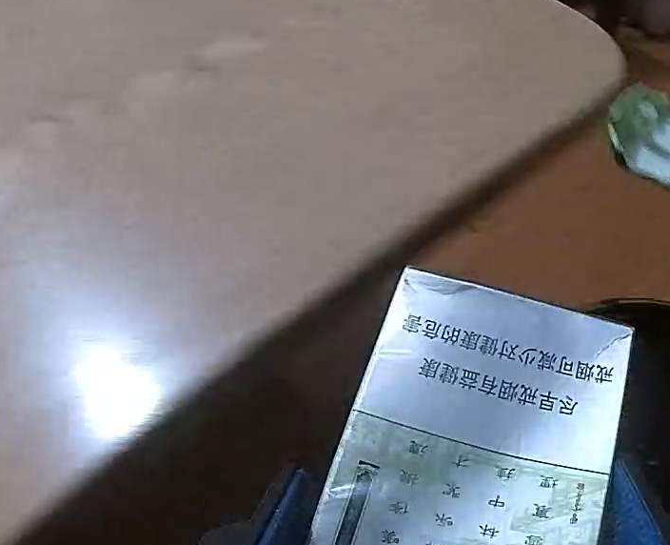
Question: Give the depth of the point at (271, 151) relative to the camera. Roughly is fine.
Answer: The camera sees the point at (271, 151) at a depth of 20 centimeters.

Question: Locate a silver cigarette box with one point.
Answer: (478, 497)

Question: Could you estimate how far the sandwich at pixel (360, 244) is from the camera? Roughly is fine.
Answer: This image doesn't seem to have a sandwich in it.

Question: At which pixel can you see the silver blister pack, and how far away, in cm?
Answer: This photo doesn't show any silver blister pack.

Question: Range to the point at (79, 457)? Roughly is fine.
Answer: By my estimate, the point at (79, 457) is 13 centimeters from the camera.

